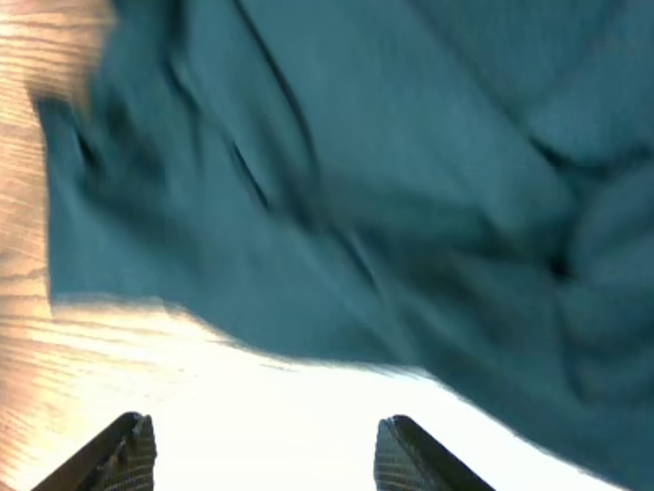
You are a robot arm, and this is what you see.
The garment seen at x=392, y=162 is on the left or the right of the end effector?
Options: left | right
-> right
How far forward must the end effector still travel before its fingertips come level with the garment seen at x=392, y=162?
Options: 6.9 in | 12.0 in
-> 6.9 in
